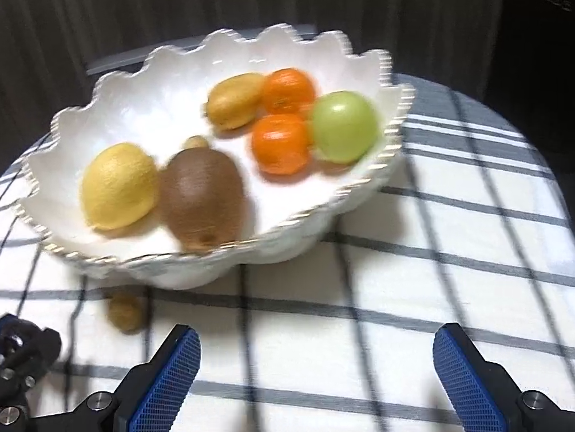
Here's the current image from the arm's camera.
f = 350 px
80 mm of clearance, enough for the green fruit seen at (344,117)? -> yep
Need depth of the kiwi seen at (203,205) from the camera. Report lengths in millimetres. Just the number. -> 182
What depth does the camera see the lemon seen at (118,192) at? Report lengths in millimetres. Just the number. -> 194
Give the depth of the green fruit seen at (344,117) relative to the camera. Report lengths in millimetres. Just the number. -> 208
